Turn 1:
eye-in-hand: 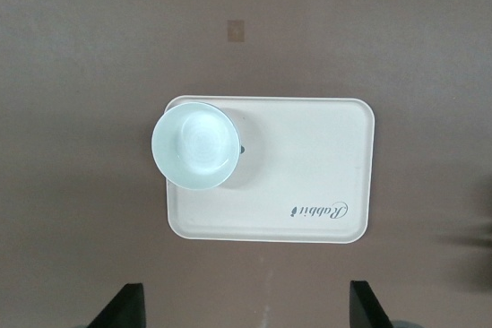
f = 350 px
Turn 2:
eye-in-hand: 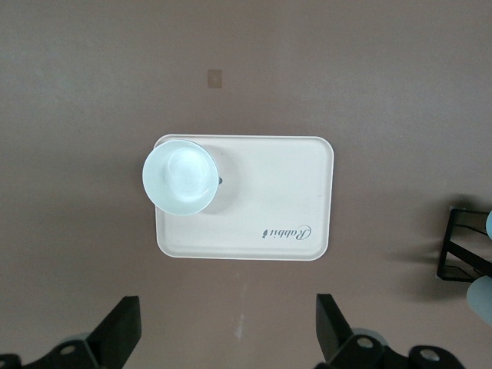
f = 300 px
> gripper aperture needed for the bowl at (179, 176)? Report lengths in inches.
4.7 inches
